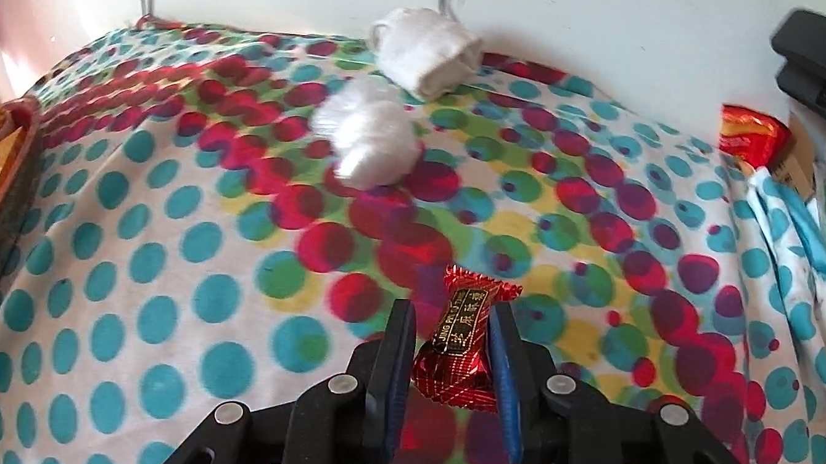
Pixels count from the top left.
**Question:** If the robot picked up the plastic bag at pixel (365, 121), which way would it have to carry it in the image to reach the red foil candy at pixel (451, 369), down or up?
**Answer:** Down.

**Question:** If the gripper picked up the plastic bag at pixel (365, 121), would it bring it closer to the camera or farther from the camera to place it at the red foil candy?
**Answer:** Closer.

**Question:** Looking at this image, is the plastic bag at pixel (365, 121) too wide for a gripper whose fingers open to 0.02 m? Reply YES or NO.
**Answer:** YES.

